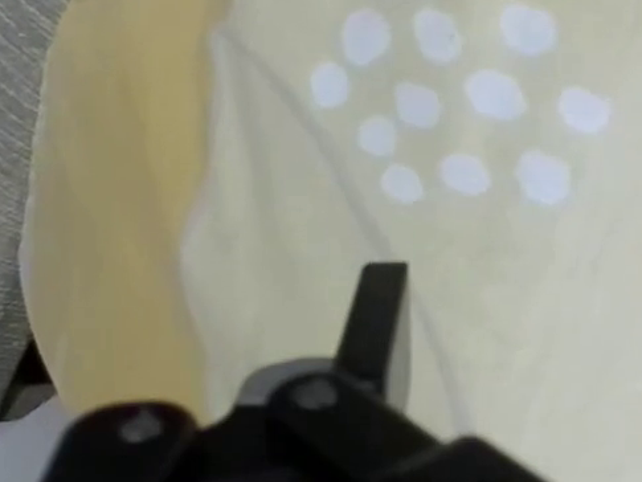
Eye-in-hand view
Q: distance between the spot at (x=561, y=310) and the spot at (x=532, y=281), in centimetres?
That's roughly 1.2 centimetres.
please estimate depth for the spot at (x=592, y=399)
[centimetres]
Maybe 25.4 centimetres.
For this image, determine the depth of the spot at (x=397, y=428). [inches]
It's about 4.3 inches away.
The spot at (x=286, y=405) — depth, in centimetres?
The spot at (x=286, y=405) sits about 11.5 centimetres away.
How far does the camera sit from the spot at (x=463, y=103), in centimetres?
23.3 centimetres.
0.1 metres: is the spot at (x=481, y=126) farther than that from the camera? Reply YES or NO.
YES
